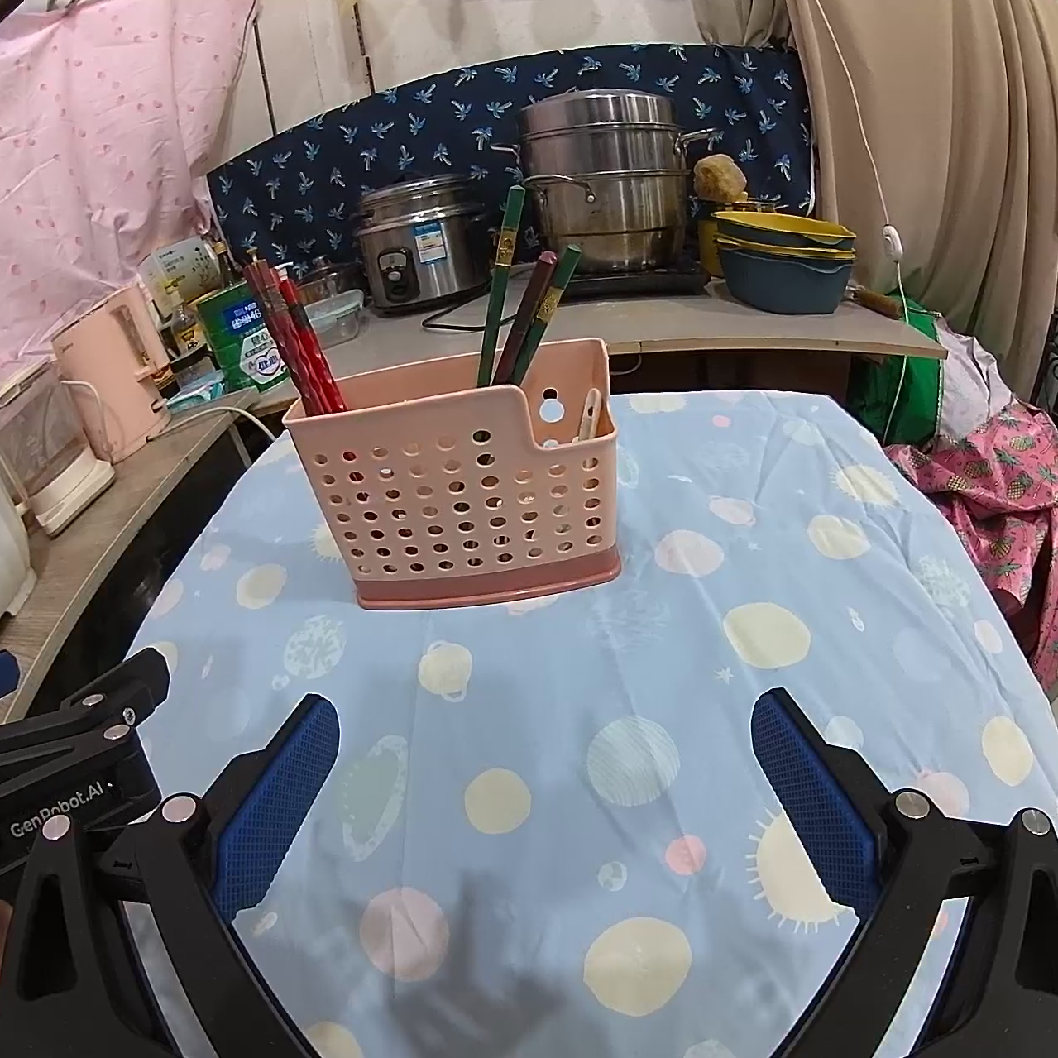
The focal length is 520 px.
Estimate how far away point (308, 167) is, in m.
0.848
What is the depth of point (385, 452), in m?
0.264
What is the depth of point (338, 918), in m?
0.189
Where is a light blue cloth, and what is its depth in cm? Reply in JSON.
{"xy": [605, 902], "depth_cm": 19.0}
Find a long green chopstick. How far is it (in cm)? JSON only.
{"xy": [518, 192], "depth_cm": 17.9}
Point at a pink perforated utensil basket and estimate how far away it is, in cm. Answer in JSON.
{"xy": [453, 495], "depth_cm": 28.3}
